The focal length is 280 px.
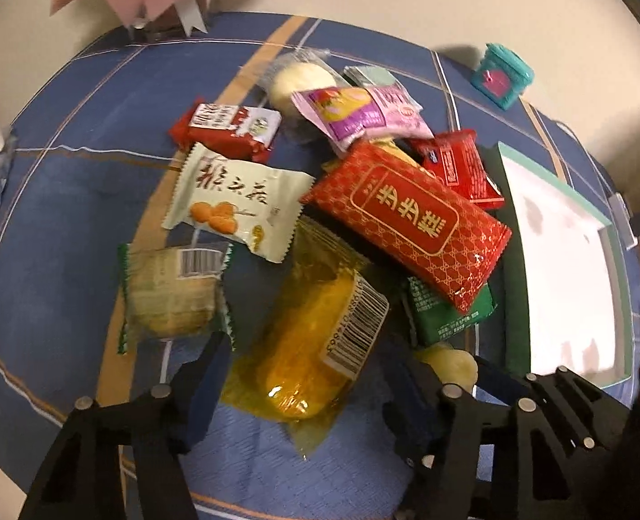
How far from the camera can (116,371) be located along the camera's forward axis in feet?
0.40

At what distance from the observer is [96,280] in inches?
5.47

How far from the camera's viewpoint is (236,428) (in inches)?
4.94

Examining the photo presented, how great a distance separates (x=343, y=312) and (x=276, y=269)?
0.191 ft

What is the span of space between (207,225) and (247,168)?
4.6cm

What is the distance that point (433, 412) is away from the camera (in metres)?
0.07

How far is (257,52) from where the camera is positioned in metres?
0.26

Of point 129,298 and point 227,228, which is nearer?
point 129,298

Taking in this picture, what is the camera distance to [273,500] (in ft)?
0.36

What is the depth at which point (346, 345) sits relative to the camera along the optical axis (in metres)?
0.12

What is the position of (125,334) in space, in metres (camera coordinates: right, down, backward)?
(-0.109, 0.042, -0.124)

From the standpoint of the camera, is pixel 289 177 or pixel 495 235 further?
pixel 289 177

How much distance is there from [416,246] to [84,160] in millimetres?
275

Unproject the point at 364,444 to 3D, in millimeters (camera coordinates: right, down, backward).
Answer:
(27, 105, -132)

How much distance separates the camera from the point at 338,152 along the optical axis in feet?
0.56

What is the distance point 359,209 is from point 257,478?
162mm

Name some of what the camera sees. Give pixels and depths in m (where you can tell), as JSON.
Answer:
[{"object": "yellow packet", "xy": [318, 344], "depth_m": 0.114}, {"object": "blue cloth", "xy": [57, 235]}]

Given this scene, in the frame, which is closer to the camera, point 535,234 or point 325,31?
point 535,234
